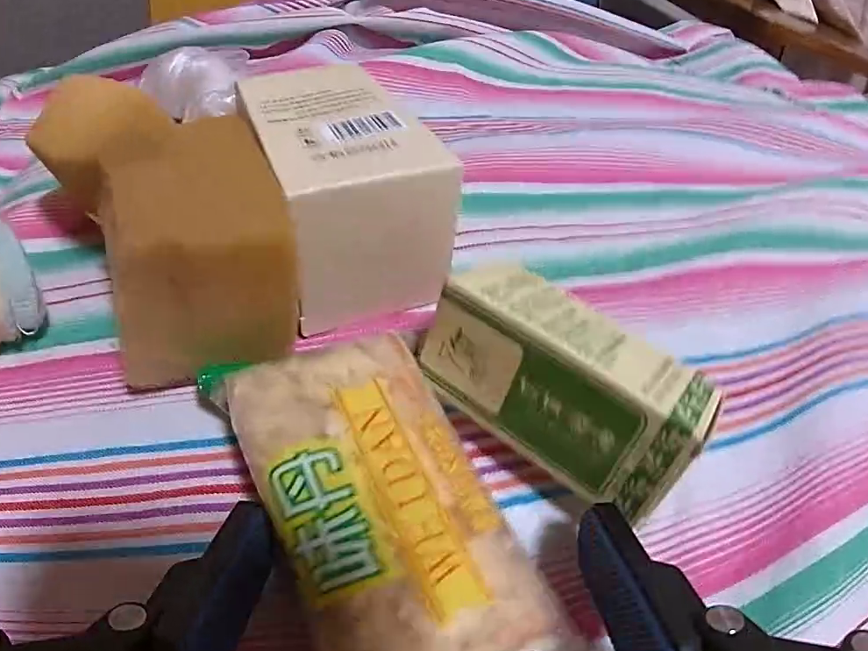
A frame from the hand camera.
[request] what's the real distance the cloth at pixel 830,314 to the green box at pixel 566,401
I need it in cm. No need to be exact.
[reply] 16 cm
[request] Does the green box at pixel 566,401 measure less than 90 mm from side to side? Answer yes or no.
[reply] yes
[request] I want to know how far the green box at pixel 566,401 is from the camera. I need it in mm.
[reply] 117 mm
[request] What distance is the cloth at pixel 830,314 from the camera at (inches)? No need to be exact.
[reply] 7 in
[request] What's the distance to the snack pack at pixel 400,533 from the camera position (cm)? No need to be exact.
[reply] 10 cm
